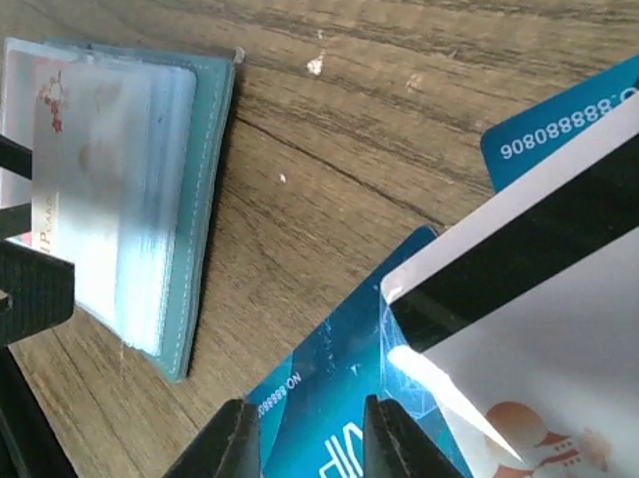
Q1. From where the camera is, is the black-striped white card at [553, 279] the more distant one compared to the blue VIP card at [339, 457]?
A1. no

